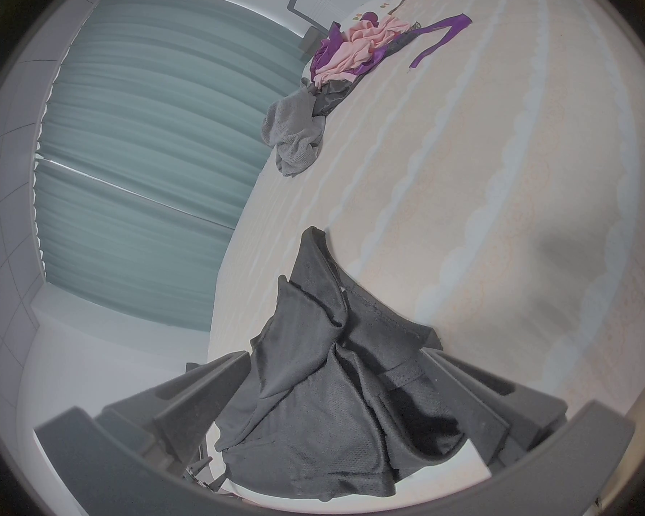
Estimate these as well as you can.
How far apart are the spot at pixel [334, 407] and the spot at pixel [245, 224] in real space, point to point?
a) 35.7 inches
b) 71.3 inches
a) 35.7 inches

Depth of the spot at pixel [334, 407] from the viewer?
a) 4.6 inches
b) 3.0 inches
a) 4.6 inches

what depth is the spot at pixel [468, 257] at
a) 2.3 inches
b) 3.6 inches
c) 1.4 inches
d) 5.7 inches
b) 3.6 inches

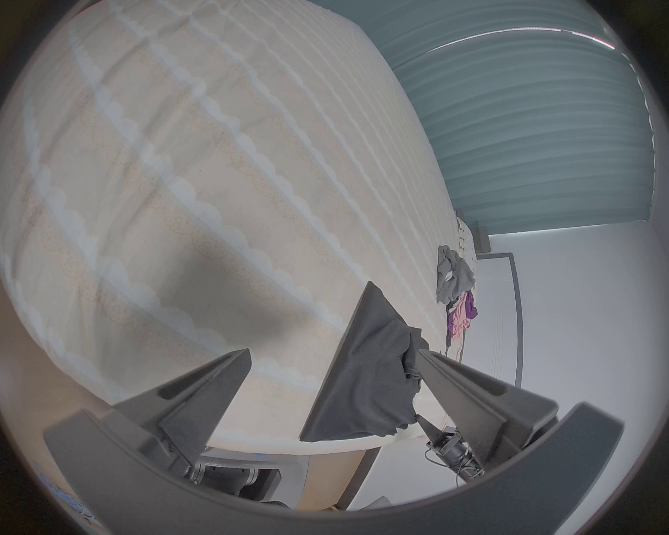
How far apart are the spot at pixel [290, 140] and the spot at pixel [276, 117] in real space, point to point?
1.3 inches

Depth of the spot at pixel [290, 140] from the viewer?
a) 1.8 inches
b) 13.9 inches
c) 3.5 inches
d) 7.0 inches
d) 7.0 inches

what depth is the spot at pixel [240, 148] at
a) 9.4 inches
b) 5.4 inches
b) 5.4 inches

